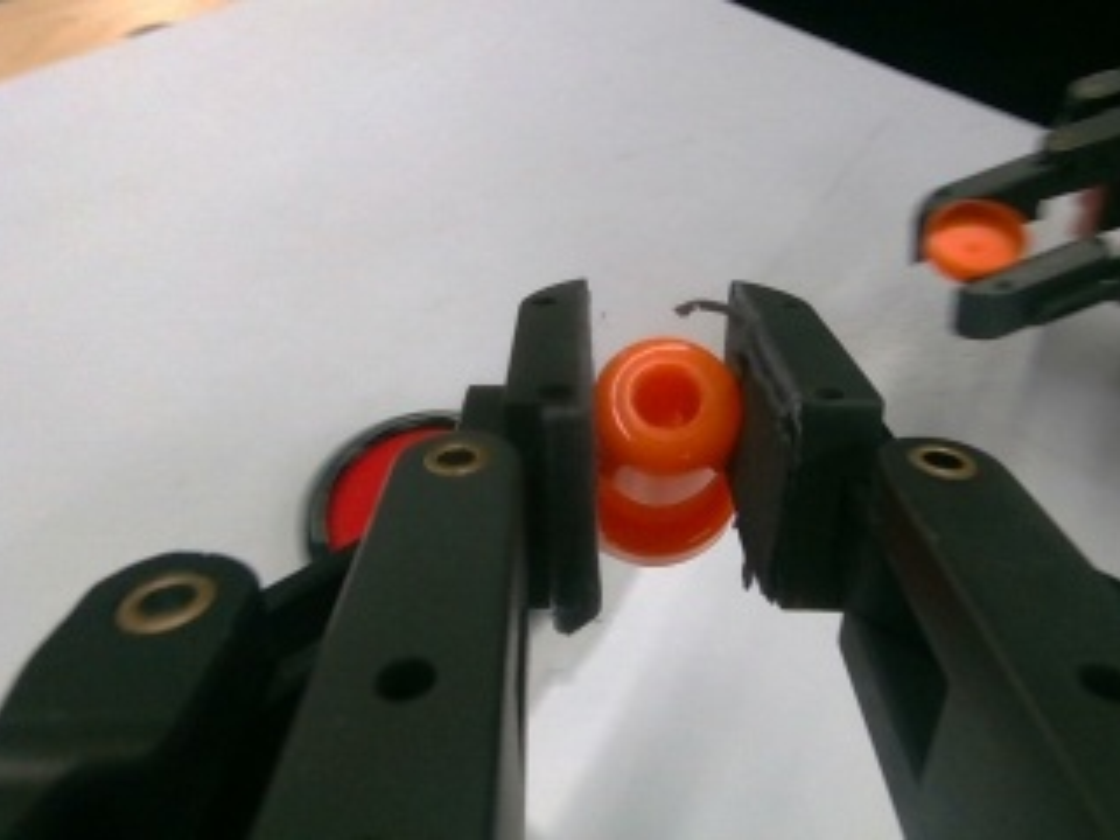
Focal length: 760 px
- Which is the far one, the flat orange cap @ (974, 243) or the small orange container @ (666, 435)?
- The flat orange cap
